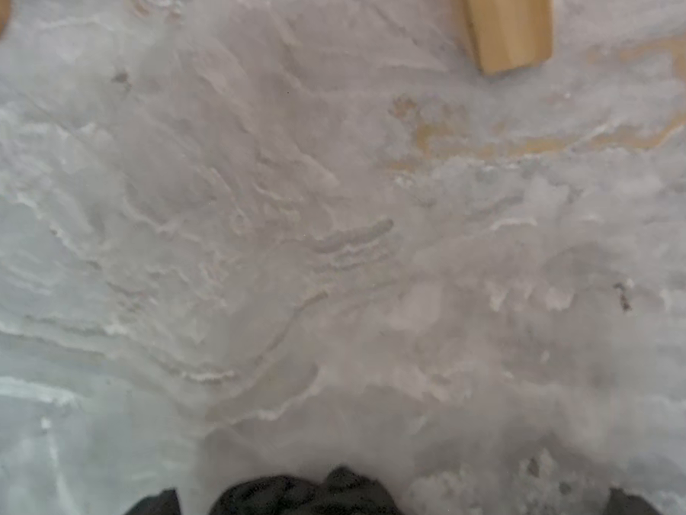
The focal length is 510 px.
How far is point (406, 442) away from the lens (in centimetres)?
10.3

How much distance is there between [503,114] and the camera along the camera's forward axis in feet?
0.324

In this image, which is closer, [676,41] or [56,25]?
[676,41]

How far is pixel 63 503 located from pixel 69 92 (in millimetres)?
83

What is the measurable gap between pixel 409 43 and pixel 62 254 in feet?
0.284

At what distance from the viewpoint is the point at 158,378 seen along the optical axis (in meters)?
0.115

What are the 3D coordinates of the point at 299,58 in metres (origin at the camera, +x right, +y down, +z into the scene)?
(-0.009, -0.039, 0.108)

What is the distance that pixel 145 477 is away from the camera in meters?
0.115

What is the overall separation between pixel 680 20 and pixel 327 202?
3.06 inches

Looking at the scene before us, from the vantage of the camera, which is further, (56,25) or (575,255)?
(56,25)

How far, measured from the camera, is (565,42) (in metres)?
0.096

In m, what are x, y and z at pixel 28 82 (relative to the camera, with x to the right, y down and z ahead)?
(-0.070, -0.037, 0.122)

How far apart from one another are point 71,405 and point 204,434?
0.031 m

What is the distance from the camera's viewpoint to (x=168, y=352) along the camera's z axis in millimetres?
114

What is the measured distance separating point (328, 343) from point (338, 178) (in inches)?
1.25

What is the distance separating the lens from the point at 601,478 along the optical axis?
0.095 metres

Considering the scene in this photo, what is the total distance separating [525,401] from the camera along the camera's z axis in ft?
0.321

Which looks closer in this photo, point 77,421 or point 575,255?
point 575,255

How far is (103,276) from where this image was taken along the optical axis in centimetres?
11.7

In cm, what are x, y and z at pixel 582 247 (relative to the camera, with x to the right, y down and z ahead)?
(4.7, -0.2, 9.6)
